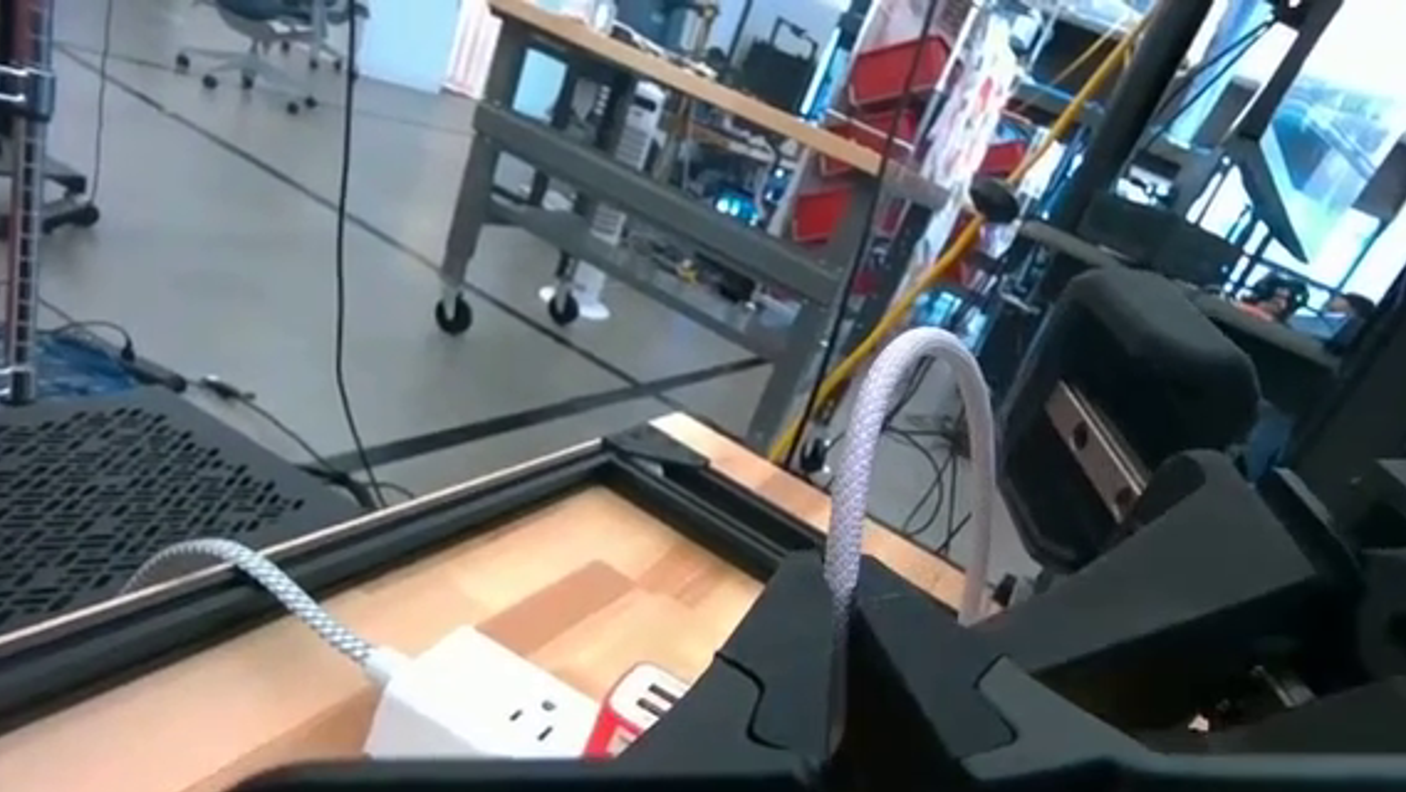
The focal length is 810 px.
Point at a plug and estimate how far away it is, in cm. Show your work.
Position in the image: (474, 704)
Opposite edges: (382, 691), (577, 691)
Size in the image = 577 - 382 = 195 px
True size: about 6.9 cm
Distance from the camera = focal length * true size / size in the image = 810 * 6.9 / 195 = 28.7 cm
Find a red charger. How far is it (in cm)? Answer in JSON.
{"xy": [649, 689], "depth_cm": 27.6}
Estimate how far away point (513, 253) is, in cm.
333.2
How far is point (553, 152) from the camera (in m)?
2.24
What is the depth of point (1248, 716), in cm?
12.6
